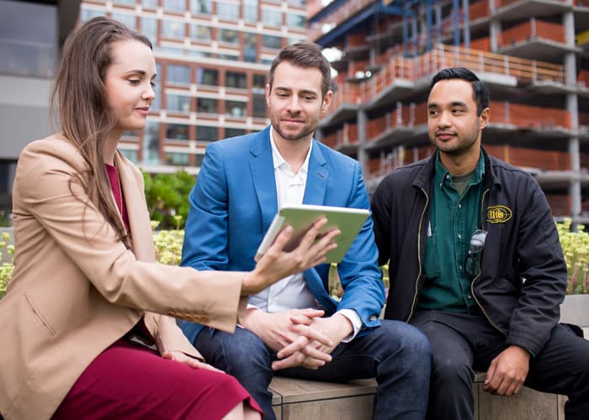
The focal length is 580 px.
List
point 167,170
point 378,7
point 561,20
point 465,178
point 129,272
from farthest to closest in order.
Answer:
point 167,170 > point 378,7 > point 561,20 > point 465,178 > point 129,272

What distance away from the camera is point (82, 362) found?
70.5 inches

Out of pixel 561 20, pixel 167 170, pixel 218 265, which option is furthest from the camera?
pixel 167 170

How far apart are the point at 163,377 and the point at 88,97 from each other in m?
0.98

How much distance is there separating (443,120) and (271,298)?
1361 mm

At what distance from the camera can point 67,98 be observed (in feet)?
6.61

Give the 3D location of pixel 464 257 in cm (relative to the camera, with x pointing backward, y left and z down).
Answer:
(-307, -89, 25)

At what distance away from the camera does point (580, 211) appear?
31.1 metres

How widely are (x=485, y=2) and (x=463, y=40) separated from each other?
2.91 meters

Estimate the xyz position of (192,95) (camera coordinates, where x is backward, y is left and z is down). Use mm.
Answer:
(-51625, 9025, -10140)

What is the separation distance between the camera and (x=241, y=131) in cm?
5200

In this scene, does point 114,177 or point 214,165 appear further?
point 214,165

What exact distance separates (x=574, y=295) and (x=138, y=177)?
12.6 feet

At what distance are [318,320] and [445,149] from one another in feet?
4.37

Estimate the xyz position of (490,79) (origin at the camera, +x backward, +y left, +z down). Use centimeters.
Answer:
(-2833, -948, -634)

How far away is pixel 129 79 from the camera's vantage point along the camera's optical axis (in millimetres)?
2094

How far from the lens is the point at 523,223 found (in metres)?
3.05

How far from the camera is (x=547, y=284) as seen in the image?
2.90 m

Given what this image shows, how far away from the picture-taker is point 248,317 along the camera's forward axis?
246 centimetres

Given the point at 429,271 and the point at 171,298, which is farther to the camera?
the point at 429,271

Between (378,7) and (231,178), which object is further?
(378,7)

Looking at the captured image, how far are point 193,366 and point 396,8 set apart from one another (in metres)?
40.0

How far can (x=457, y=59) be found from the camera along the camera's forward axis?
30.6m
